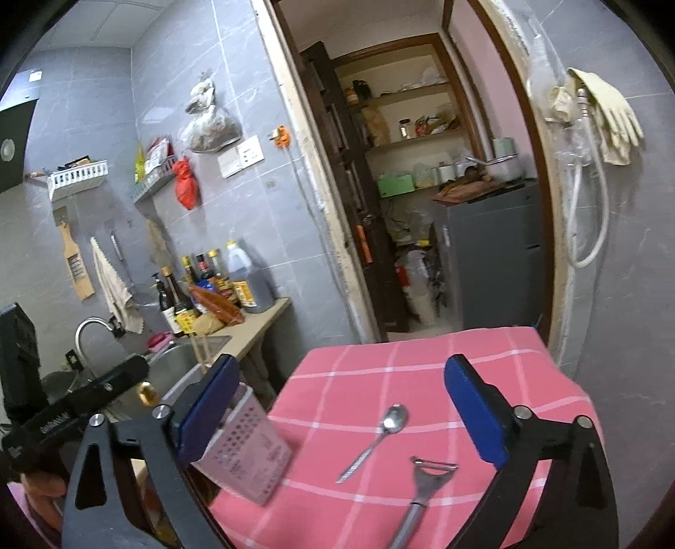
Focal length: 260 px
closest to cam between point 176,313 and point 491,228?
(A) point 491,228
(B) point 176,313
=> B
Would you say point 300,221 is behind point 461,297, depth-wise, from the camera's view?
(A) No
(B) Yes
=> A
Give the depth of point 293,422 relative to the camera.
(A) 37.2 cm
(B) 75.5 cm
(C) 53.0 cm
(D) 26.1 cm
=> A
